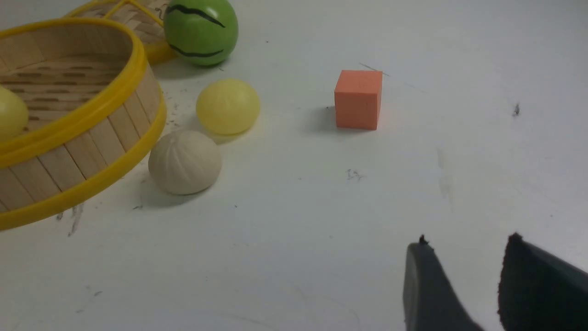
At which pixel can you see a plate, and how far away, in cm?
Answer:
There isn't a plate in this view.
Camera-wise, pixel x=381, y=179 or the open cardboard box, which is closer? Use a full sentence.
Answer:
I can't spot any open cardboard box.
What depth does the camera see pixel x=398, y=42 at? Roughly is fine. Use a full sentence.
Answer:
In this image, the depth of pixel x=398, y=42 is roughly 45 cm.
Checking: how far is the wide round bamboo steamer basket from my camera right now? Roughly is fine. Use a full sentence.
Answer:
Relative to the camera, the wide round bamboo steamer basket sits at a depth of 30 cm.
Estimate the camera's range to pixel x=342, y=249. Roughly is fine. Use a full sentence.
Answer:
The distance between the lens and pixel x=342, y=249 is 26 cm.
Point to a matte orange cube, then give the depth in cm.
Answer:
x=358, y=98, 33 cm
